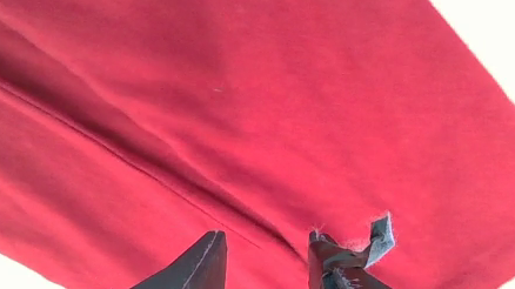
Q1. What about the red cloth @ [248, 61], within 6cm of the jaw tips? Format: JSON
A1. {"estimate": false}

